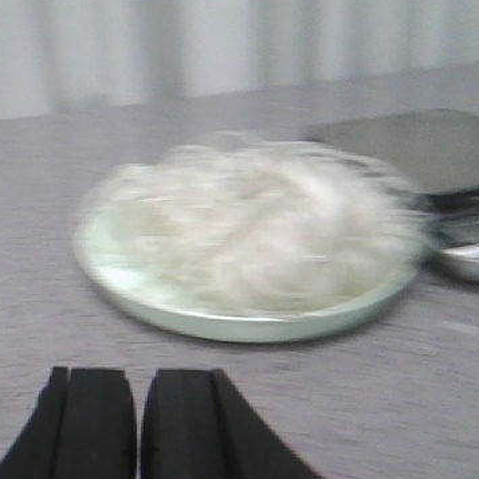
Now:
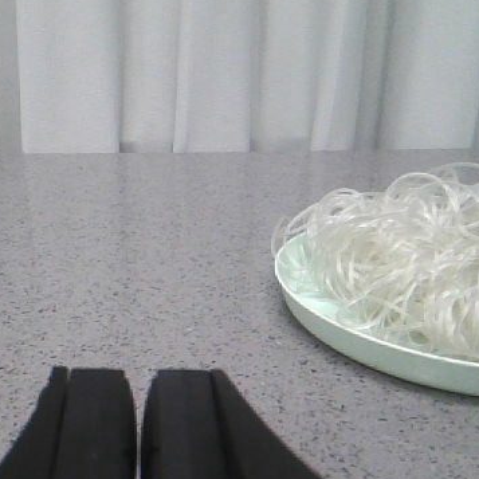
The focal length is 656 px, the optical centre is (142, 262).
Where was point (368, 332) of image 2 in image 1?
[165, 299]
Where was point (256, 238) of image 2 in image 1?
[67, 210]
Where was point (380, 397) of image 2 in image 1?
[183, 358]
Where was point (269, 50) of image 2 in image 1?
[58, 7]
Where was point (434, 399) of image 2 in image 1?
[225, 351]
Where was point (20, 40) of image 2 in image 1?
out of view
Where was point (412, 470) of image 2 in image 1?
hidden
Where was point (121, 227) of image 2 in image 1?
out of view
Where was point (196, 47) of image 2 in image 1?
out of view
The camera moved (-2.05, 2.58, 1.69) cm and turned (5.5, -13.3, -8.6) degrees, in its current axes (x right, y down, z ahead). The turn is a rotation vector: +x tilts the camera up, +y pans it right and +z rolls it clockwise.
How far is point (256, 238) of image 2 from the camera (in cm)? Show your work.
Match in image 1: (67, 210)
Lens distortion: small
With the camera's turn undone = (67, 210) rotated by (-5.5, 13.3, 8.6) degrees = (223, 274)
Disparity in y = 274 - 238 = 36 px
Pixels from centre = 274 - 262 = 12 px
Depth = (focal length * move down - pixels from centre * move ahead) / disparity = (656 * 2.58 - 12 * 1.69) / 36 = (1692.48 - 20.28) / 36 = 1672.2 / 36 = 46.5 cm
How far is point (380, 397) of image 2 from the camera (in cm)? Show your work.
Match in image 1: (183, 358)
Lens distortion: small
With the camera's turn undone = (183, 358) rotated by (-5.5, 13.3, 8.6) degrees = (322, 446)
Disparity in x = 322 - 380 = -58 px
Pixels from centre = 322 - 142 = 180 px
Depth = (focal length * move right - pixels from centre * move ahead) / disparity = (656 * (-2.05) - 180 * 1.69) / (-58) = (-1344.8 - 304.2) / (-58) = -1649 / (-58) = 28.4 cm
